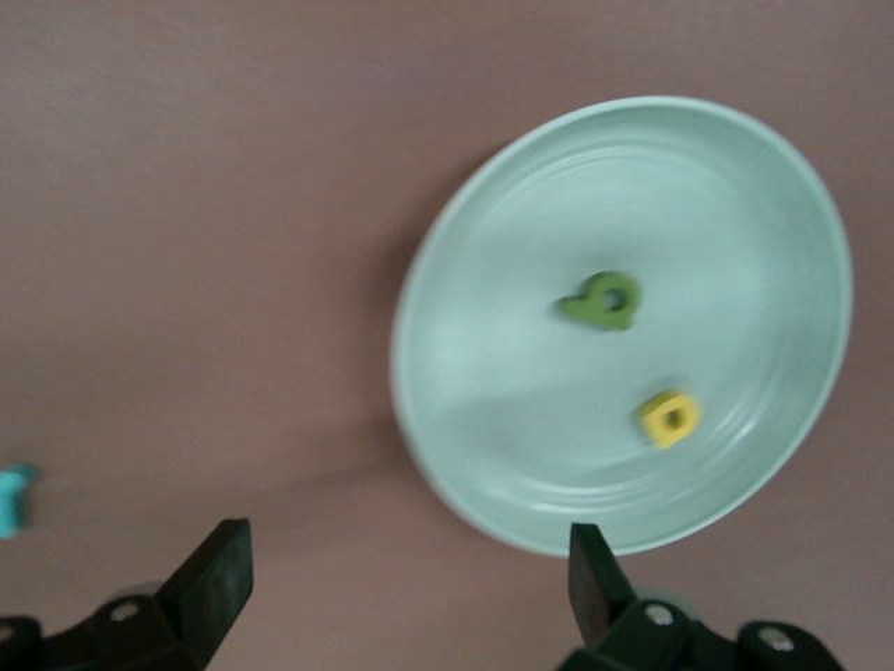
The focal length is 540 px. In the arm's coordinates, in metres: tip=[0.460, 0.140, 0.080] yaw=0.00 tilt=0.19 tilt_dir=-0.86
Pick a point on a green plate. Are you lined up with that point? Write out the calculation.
Green plate: at (463, 463)
Spot straight below the gripper: (400, 420)
Error right in the picture ~ 0.027 m
Error up in the picture ~ -0.018 m
Picture right, in the arm's axes = (cos(yaw), sin(yaw)) = (cos(0.00), sin(0.00)) = (1.000, 0.000)
Picture up, in the arm's axes = (-sin(yaw), cos(yaw)) = (0.000, 1.000)
Move = error right * picture right + error up * picture up = 0.027 * (1.000, 0.000) + (-0.018) * (0.000, 1.000) = (0.027, -0.018) m
New position = tip + move = (0.460, 0.140) + (0.027, -0.018) = (0.487, 0.122) m
Length of the move = sqrt(0.027**2 + (-0.018)**2) = 0.032 m
Lined up (within 0.02 m)? 0.032 >= 0.02, so no
